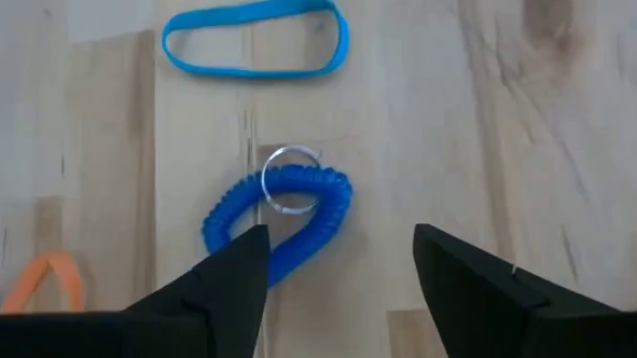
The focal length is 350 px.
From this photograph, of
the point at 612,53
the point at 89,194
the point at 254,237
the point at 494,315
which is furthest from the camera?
the point at 89,194

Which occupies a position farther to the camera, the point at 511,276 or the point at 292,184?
the point at 292,184

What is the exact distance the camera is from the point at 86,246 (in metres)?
0.144

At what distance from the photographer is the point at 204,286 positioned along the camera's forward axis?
6.6 centimetres

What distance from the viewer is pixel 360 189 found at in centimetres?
12.8

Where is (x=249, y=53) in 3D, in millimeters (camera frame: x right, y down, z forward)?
(-28, -51, 141)

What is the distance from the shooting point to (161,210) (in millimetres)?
140

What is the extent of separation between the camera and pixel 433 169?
125 millimetres

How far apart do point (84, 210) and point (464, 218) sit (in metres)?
0.151

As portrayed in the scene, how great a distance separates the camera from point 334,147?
132 mm

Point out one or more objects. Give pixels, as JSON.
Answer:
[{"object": "orange band", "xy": [45, 279]}, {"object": "flat blue band", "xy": [254, 37]}, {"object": "silver ring", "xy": [290, 181]}]

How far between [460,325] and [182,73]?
13.5 cm

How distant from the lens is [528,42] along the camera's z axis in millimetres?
124

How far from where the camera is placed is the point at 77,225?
5.74 inches

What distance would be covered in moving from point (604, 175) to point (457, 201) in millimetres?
48

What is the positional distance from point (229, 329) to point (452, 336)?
53mm

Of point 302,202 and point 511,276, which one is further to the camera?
point 302,202

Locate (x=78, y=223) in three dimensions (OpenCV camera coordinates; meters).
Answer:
(-0.102, 0.019, 0.146)
